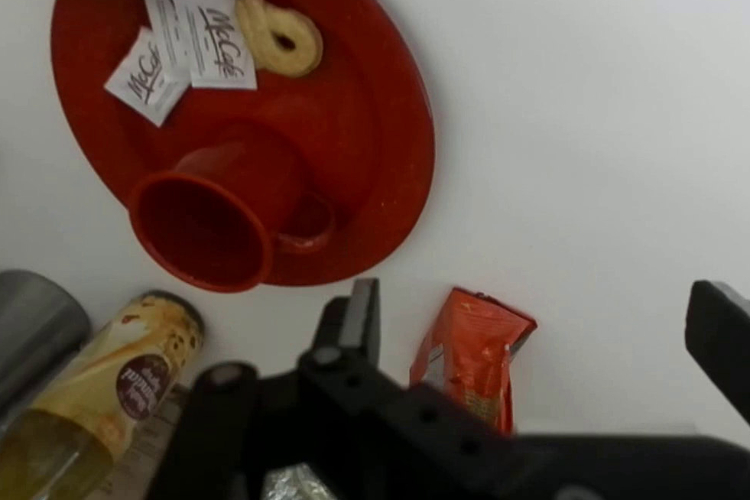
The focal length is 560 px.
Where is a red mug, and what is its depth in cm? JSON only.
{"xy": [232, 188], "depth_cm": 33.2}
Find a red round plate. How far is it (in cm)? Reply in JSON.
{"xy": [351, 114], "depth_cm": 38.0}
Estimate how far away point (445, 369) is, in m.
0.395
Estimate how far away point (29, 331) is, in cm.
54.6
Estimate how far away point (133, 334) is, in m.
0.481
